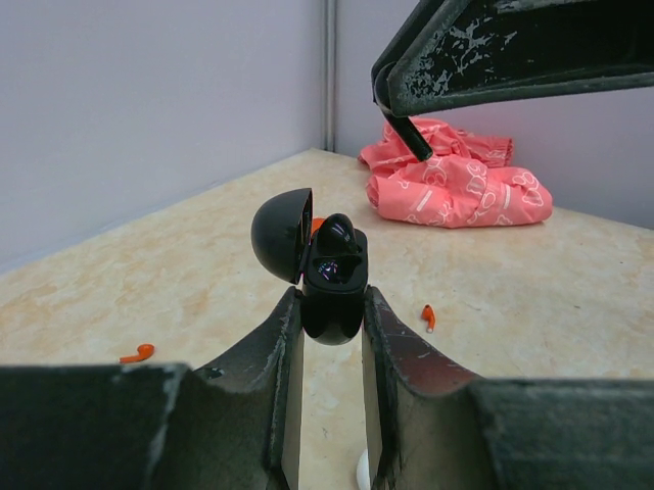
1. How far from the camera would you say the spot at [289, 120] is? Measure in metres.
0.877 metres.
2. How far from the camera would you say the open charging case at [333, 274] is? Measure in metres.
0.125 metres.
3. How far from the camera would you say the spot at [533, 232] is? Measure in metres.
0.619 metres.
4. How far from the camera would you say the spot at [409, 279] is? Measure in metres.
0.512 metres.
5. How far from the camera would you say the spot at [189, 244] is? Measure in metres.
0.578 metres.
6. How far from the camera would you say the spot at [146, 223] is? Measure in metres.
0.633 metres.
